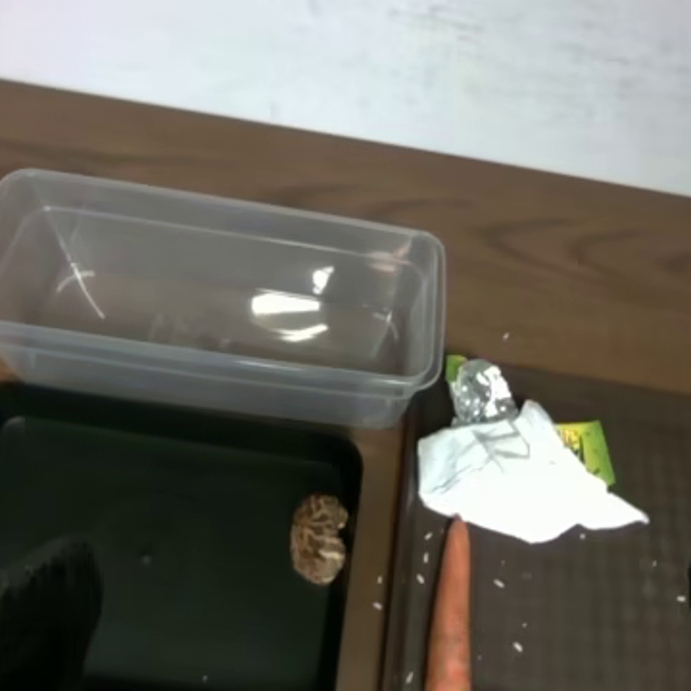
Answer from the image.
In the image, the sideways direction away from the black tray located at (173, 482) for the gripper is right.
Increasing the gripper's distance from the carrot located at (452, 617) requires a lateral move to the left.
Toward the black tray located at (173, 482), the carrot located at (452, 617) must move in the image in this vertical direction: up.
